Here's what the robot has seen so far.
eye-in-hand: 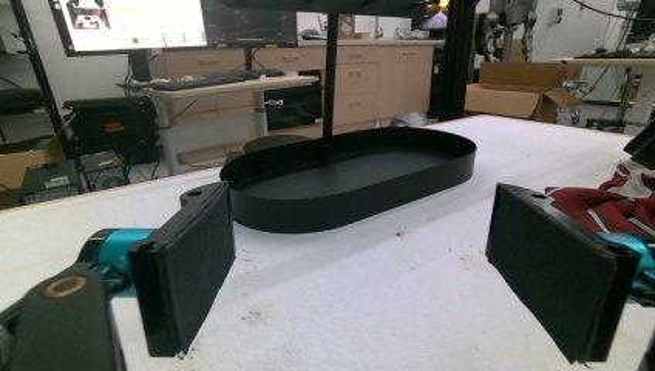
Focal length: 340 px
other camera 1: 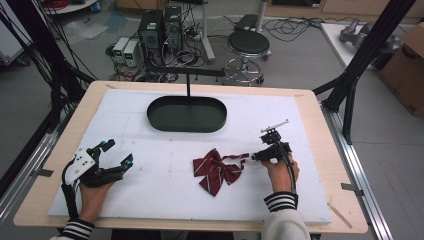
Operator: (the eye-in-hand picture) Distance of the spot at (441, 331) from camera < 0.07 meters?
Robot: Nope
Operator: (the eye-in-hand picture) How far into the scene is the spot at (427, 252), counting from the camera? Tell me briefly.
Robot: Approximately 0.24 meters.
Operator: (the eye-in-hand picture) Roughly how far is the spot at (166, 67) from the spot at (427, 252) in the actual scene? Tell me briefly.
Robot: Straight line: 2.55 meters.
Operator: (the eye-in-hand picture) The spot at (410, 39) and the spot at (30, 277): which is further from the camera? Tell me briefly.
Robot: Farther: the spot at (410, 39)
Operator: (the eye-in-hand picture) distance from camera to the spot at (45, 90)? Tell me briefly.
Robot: That's 2.24 meters.
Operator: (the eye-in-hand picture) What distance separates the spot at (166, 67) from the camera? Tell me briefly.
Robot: Maybe 2.32 meters.
